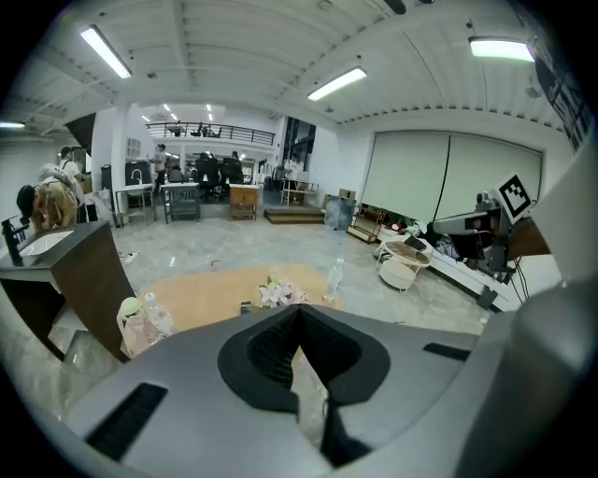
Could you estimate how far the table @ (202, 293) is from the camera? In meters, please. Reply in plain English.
Close to 0.55 m.

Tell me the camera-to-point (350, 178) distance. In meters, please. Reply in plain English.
Estimated at 3.42 m.

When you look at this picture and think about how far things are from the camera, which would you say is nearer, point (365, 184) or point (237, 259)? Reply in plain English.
Point (237, 259) is the nearer one.

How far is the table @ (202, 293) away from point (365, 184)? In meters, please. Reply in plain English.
roughly 3.82 m

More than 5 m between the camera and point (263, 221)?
no

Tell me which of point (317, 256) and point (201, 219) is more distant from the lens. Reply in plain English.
That would be point (201, 219).

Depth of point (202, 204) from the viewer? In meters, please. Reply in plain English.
Around 2.80 m.

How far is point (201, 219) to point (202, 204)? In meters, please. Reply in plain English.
0.37 m

